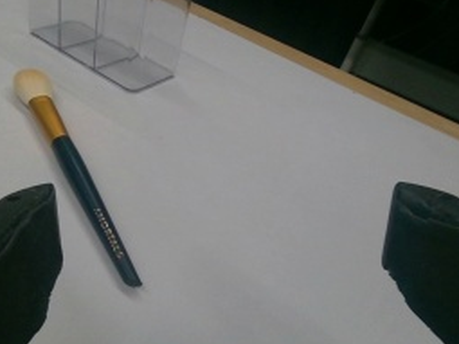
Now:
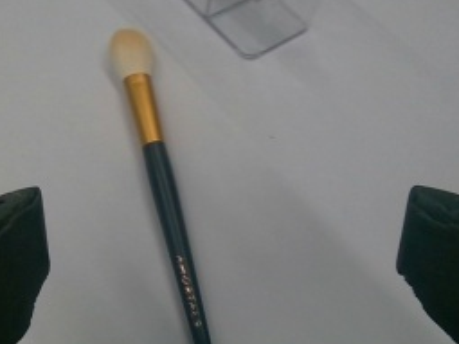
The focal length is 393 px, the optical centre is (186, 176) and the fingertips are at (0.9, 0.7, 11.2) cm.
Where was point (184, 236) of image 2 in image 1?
[98, 198]
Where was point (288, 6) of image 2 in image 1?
[156, 62]
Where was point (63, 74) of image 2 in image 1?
out of view
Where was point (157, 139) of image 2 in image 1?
[64, 135]
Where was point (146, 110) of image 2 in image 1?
[52, 118]
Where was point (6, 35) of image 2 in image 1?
out of view
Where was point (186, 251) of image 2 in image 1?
[101, 207]
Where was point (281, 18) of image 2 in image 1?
[153, 69]
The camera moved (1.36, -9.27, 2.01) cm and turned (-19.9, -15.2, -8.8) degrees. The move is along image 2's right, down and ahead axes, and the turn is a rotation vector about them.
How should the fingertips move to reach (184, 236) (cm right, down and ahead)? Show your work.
In image 1: (98, 198)
Lens distortion: small
With the camera's turn undone = (98, 198) rotated by (19.9, 15.2, 8.8) degrees = (211, 53)
Shift in y = 53 - 236 = -183 px
Pixels from centre = 53 - 176 = -123 px
Depth = (focal length × move down - pixels from centre × move ahead) / shift = (393 × (-9.27) - (-123) × 2.01) / (-183) = (-3643.11 - (-247.23)) / (-183) = -3395.88 / (-183) = 18.6 cm
Right of the camera = (x - centre x) × depth / focal length = (184 - 186) × 18.6 / 393 = -0.1 cm
Down from the camera = (y - centre y) × depth / focal length = (236 - 176) × 18.6 / 393 = 2.8 cm
Offset = (right, down, depth) - fingertips = (-0.1, 2.8, 18.6) - (0.9, 0.7, 11.2) = (-1.0, 2.1, 7.4) cm
Would the fingertips close on that exact spot? no
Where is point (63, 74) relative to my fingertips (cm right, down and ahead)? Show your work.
In image 1: out of view, so can't triangulate
Depth ≈ 22.9 cm
Right of the camera = (x - centre x) × depth / focal length = (63 - 186) × 22.9 / 393 = -7.2 cm
Down from the camera = (y - centre y) × depth / focal length = (74 - 176) × 22.9 / 393 = -5.9 cm
Offset = (right, down, depth) - fingertips = (-7.2, -5.9, 22.9) - (0.9, 0.7, 11.2) = (-8.1, -6.6, 11.7) cm
Would the fingertips close on that exact spot? no
